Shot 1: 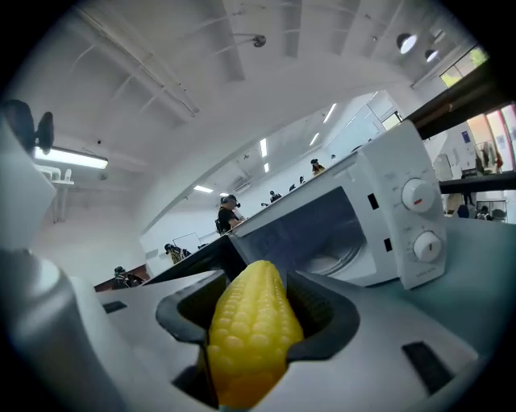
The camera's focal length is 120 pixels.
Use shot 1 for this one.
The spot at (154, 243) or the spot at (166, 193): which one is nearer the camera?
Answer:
The spot at (166, 193).
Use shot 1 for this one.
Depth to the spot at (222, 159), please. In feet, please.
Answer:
Approximately 6.4 ft.
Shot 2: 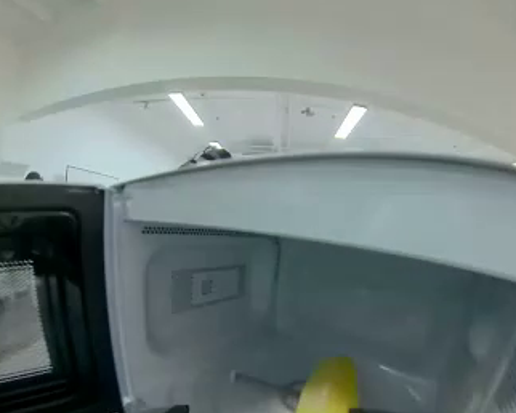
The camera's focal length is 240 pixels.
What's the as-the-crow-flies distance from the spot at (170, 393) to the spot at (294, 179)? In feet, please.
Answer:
Approximately 0.8 ft.
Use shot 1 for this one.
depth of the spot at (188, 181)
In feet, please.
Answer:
Approximately 6.6 ft.
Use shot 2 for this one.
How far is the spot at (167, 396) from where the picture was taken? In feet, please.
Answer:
Approximately 0.6 ft.
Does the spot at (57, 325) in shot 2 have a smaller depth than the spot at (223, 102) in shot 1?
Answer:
Yes.
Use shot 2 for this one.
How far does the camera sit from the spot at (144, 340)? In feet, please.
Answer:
Approximately 0.6 ft.
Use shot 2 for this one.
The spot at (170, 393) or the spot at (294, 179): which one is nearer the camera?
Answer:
The spot at (294, 179).
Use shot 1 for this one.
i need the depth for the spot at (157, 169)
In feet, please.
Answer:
Approximately 6.8 ft.
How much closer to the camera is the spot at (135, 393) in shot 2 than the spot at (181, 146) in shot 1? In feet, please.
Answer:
6.0 ft.
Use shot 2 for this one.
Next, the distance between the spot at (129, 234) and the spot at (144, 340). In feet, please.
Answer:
Approximately 0.3 ft.
